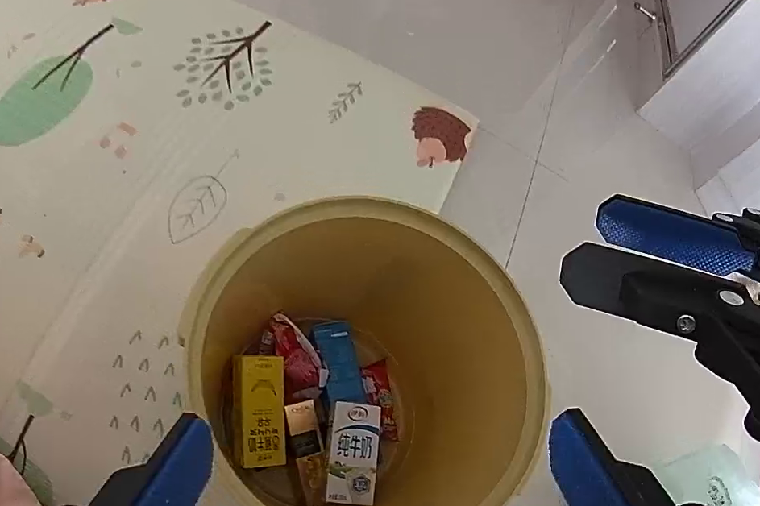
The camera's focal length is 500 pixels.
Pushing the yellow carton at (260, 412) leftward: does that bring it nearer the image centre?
No
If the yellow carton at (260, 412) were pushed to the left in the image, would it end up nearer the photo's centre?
No
